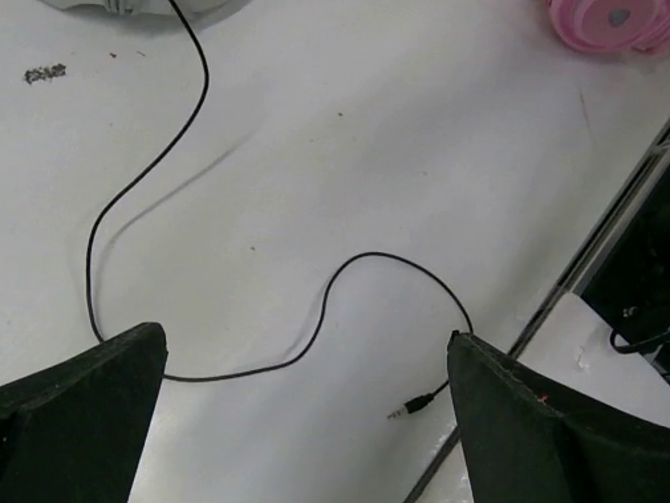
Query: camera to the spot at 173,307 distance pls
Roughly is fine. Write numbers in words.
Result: Thirty-four centimetres
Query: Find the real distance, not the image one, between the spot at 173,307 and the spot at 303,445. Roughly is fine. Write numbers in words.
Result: Twelve centimetres
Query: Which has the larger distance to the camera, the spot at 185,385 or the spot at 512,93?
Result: The spot at 512,93
